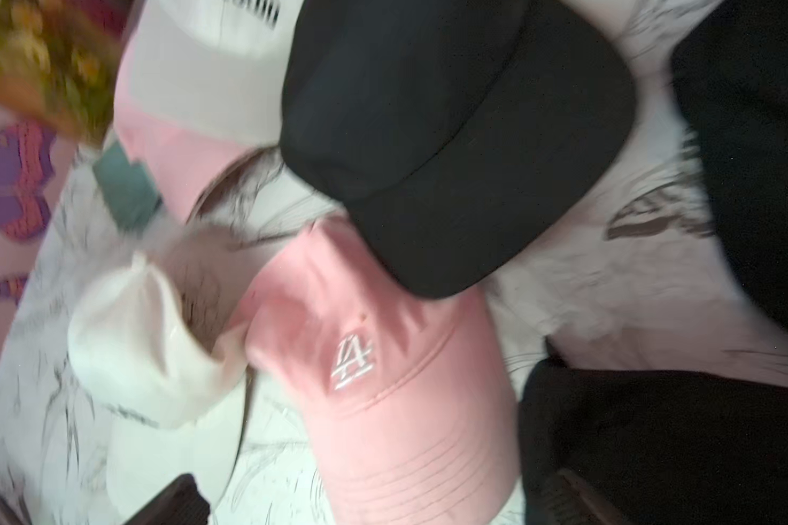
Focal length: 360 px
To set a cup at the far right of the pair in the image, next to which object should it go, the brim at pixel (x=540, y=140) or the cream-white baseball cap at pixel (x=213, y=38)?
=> the brim
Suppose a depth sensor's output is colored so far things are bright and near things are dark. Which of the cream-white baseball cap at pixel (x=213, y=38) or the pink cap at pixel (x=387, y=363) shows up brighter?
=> the cream-white baseball cap
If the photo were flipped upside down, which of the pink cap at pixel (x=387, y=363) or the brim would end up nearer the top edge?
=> the pink cap
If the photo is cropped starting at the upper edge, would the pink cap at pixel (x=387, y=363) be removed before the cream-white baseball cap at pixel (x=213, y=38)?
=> no
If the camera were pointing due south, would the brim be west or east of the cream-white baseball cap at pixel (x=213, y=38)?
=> west
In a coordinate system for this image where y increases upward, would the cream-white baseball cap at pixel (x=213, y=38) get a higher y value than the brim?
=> yes
